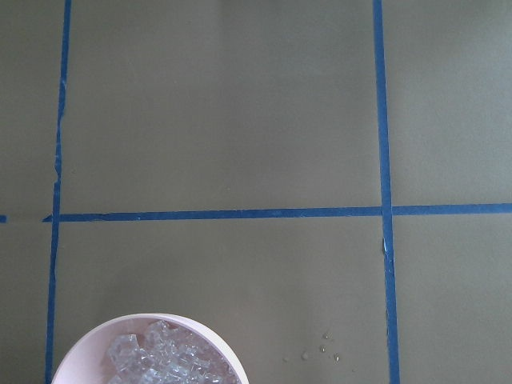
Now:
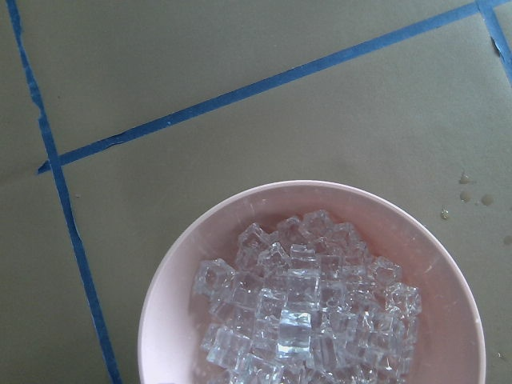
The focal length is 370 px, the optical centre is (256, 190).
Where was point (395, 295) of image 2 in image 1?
out of view
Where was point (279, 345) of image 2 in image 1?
out of view
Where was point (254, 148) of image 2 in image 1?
[190, 258]
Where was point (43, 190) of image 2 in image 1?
[42, 235]
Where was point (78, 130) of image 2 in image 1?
[78, 200]
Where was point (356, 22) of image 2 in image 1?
[290, 192]
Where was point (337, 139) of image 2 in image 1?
[248, 273]
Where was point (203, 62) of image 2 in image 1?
[176, 183]
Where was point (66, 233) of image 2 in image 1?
[47, 270]
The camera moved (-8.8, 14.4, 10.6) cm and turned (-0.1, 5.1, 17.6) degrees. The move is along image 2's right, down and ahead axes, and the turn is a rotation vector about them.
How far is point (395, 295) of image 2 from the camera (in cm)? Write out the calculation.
In image 1: out of view, so can't triangulate
Estimated depth ≈ 26.6 cm
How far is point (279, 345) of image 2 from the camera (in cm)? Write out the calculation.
In image 1: out of view, so can't triangulate
Estimated depth ≈ 26.3 cm
